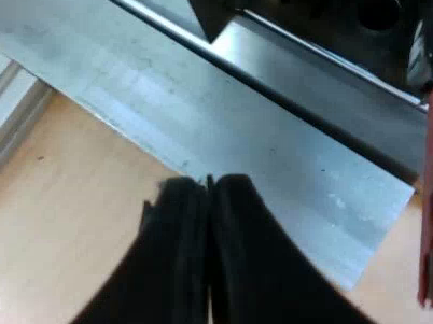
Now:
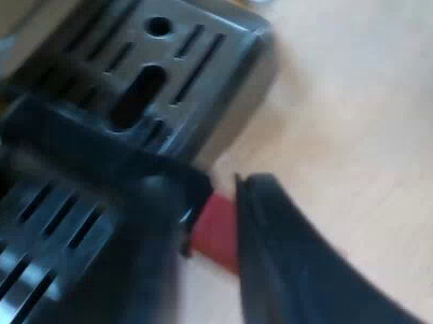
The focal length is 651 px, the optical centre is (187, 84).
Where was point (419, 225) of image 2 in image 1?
out of view
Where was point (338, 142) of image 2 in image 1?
out of view
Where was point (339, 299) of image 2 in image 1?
on the gripper
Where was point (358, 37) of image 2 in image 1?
out of view
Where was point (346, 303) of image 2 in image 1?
on the gripper
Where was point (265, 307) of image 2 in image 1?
on the gripper
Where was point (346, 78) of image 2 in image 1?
out of view
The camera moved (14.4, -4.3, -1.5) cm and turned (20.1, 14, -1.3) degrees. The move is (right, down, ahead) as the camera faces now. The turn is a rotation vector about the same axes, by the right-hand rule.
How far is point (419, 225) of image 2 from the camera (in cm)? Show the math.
Same point in image 1: out of view, so can't triangulate
Estimated depth: about 41.6 cm
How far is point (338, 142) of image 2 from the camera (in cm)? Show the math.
Same point in image 1: out of view, so can't triangulate
Estimated depth: about 44.8 cm
